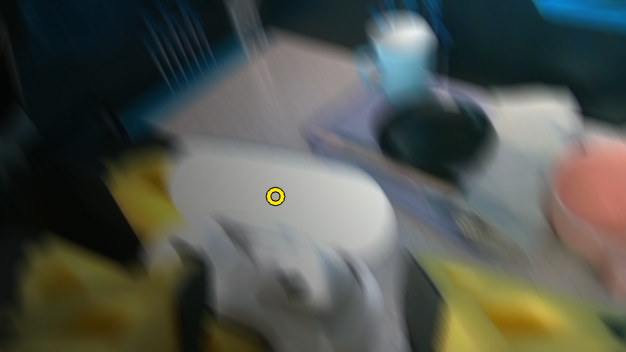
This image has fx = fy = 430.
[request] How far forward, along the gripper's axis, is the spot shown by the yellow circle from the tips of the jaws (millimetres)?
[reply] 19
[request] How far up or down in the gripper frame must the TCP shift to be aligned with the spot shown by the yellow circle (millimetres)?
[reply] up: 8
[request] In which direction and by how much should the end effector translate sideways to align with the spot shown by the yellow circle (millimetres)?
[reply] left: 7
